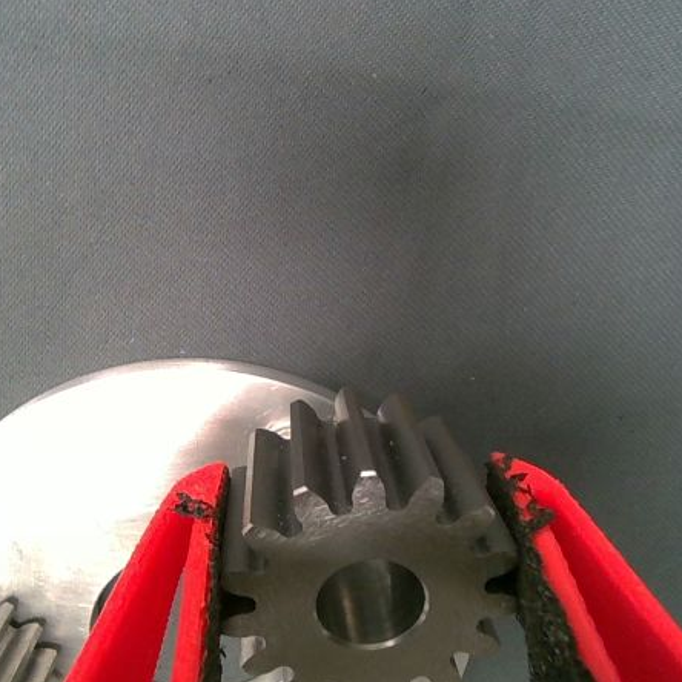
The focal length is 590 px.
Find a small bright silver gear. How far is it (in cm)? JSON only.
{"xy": [369, 541], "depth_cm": 7.6}
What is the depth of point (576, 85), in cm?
12.5
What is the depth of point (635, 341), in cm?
14.1
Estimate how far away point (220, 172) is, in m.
0.126
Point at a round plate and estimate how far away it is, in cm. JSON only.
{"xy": [37, 515], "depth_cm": 13.5}
